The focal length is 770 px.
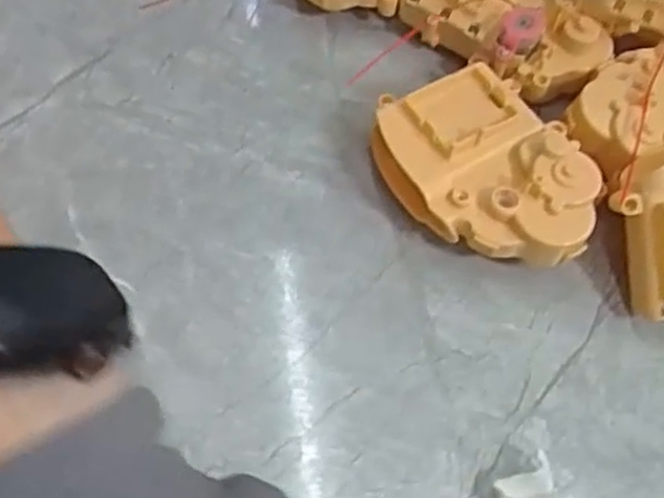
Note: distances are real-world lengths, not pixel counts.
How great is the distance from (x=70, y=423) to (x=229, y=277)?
0.152 meters

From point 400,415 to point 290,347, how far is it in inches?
2.02

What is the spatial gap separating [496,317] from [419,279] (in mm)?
36

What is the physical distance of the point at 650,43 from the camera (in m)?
0.366

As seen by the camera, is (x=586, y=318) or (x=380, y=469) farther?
(x=586, y=318)

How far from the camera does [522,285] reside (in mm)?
334

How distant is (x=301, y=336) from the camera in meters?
0.313

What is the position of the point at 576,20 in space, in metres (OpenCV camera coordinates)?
(0.113, -0.105, 0.354)

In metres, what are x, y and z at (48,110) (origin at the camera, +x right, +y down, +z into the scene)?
(-0.131, -0.064, 0.354)

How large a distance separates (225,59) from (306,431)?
7.41 inches

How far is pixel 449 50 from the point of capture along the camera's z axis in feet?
1.250

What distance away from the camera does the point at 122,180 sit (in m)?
0.341

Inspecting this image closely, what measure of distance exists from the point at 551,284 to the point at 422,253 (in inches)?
2.28

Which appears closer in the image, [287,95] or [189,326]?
[189,326]

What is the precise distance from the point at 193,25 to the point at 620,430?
274 millimetres

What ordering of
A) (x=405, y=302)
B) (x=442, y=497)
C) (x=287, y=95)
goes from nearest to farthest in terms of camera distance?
(x=442, y=497) < (x=405, y=302) < (x=287, y=95)

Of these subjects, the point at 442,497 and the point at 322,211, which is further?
the point at 322,211

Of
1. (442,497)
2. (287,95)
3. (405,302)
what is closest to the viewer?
(442,497)

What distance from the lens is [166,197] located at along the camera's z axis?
0.337m

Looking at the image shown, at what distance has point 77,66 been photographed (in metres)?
0.368

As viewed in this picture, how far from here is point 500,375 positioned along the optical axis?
312 mm

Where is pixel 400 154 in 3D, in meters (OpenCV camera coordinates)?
(0.029, -0.040, 0.322)

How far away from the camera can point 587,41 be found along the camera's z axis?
358 mm
